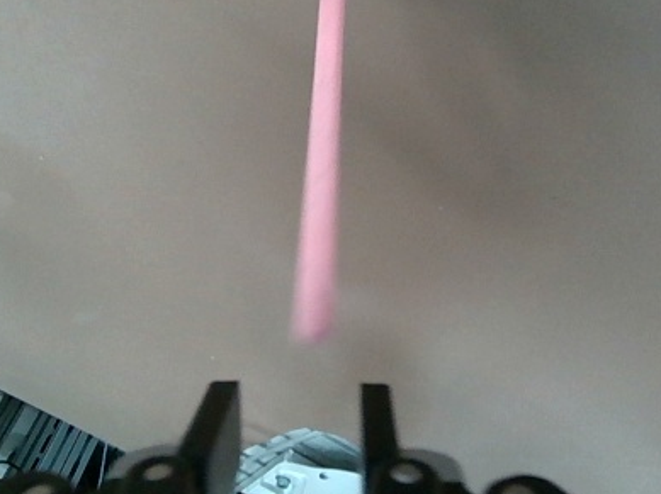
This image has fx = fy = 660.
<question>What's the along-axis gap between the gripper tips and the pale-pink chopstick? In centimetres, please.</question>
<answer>Counting only the direction the gripper points, the pale-pink chopstick is ahead of the jaw tips by 1.3 cm.</answer>
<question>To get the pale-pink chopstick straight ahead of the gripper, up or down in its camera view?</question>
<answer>In the gripper's camera frame, the direction toward the pale-pink chopstick is up.</answer>
